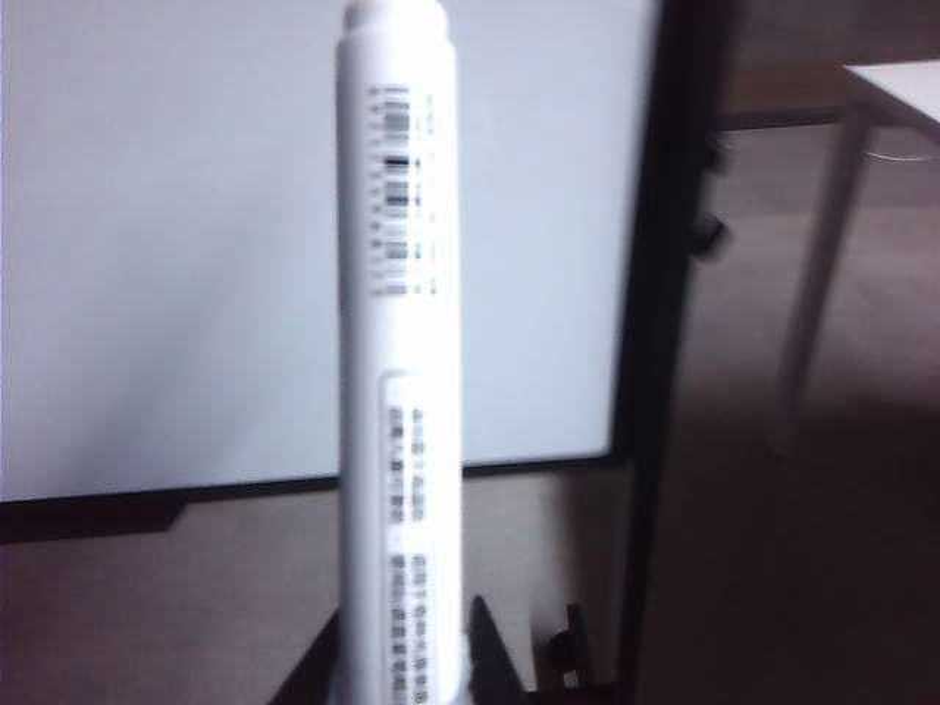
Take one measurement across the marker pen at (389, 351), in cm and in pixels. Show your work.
True span ~ 1.4 cm
Edges: (339, 351), (459, 353)
Span in the image = sqrt((459 - 339)**2 + (353 - 351)**2) = 120 px
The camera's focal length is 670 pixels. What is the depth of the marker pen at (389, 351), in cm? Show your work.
Depth = focal length * true span / span in the image = 670 * 1.4 / 120 = 7.8 cm
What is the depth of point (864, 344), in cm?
173.6
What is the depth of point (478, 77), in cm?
33.4
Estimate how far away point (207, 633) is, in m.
1.199
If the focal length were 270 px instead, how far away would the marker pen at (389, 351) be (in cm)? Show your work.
Depth = focal length * true span / span in the image = 270 * 1.4 / 120 = 3.1 cm
